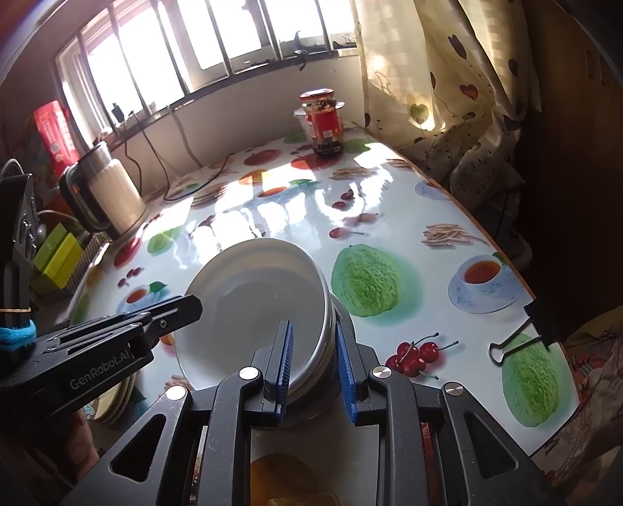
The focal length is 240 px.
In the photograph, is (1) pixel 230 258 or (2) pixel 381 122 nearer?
(1) pixel 230 258

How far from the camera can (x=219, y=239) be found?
0.34 meters

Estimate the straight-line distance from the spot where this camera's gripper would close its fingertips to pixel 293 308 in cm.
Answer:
2.2

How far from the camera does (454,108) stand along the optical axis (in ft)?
1.30

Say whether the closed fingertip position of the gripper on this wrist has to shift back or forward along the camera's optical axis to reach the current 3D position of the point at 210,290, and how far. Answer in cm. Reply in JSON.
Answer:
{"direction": "forward", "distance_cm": 3.6}

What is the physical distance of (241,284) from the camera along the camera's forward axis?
0.17 meters

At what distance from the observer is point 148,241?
0.40m

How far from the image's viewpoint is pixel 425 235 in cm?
25.2

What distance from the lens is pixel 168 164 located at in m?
0.61

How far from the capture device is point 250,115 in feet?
1.84

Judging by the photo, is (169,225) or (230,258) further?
(169,225)

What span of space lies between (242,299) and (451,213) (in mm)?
266

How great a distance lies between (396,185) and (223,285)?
282 mm

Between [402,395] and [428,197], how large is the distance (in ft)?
0.98

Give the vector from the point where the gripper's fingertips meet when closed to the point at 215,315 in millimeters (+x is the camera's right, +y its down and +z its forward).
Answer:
(-71, 1, 33)

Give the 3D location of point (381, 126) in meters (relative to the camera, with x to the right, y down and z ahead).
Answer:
(0.176, -0.348, 0.514)

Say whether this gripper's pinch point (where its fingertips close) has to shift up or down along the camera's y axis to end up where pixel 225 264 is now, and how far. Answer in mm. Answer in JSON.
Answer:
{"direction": "up", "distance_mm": 37}

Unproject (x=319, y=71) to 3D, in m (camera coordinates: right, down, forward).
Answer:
(0.023, -0.525, 0.497)

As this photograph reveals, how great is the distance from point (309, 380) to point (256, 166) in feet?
1.57

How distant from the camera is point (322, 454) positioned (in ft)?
0.45

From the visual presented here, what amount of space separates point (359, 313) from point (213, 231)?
264mm

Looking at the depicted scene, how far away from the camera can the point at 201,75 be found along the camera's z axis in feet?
1.61

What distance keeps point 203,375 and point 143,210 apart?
0.53 m

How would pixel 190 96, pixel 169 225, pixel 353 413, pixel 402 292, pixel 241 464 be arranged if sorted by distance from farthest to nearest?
pixel 190 96
pixel 169 225
pixel 402 292
pixel 353 413
pixel 241 464

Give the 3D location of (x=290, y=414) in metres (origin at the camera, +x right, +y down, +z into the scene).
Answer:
(-0.014, 0.102, 0.140)

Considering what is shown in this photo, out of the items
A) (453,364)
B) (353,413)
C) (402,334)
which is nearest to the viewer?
(353,413)

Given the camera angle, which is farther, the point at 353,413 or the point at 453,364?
the point at 453,364
